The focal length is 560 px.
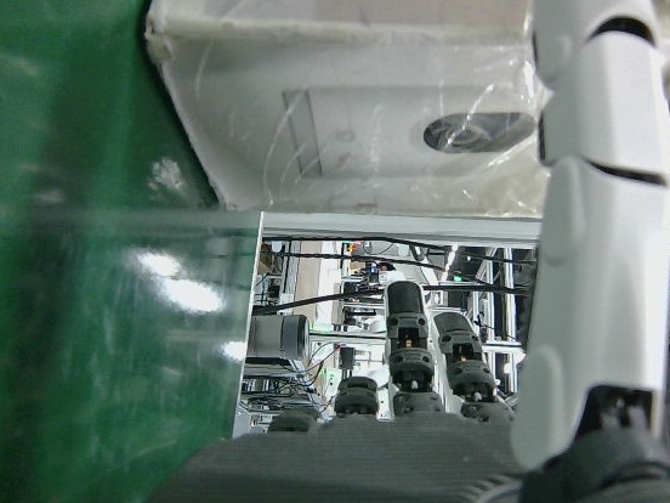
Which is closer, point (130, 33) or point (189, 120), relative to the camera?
point (130, 33)

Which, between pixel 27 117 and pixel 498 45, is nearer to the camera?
pixel 27 117

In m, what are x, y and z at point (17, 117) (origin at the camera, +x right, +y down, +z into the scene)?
(-0.052, -0.022, 0.094)

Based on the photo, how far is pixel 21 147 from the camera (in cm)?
9.5

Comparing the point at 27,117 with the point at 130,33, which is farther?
the point at 130,33

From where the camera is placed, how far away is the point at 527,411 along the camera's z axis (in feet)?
0.247

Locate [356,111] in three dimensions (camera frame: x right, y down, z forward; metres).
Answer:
(0.005, -0.036, 0.144)

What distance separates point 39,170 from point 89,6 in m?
0.037

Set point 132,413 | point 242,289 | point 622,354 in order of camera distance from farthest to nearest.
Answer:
point 242,289
point 132,413
point 622,354

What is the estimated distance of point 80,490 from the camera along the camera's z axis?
12.0 cm

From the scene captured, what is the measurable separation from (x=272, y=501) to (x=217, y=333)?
14.9cm

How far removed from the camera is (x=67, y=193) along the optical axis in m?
0.110

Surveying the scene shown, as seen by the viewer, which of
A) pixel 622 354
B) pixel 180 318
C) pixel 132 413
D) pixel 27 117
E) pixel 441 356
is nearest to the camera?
pixel 622 354

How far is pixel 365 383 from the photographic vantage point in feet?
0.713

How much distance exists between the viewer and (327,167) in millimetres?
169

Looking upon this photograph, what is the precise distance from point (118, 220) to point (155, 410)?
5.9 centimetres

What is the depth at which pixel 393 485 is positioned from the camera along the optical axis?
0.082m

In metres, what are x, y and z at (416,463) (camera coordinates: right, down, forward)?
(0.013, 0.033, 0.087)

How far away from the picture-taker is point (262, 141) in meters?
0.160

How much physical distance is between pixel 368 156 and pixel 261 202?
0.146 ft

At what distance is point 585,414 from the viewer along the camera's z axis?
0.069m
